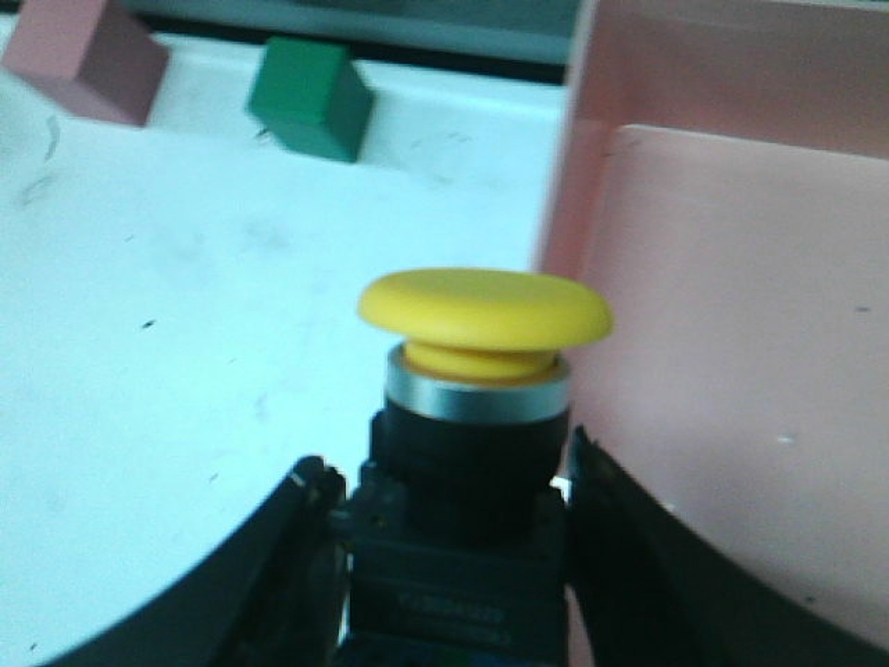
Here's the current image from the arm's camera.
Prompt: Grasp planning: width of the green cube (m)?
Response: About 0.065 m.

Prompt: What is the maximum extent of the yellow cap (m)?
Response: About 0.034 m.

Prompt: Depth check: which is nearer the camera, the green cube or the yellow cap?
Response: The yellow cap.

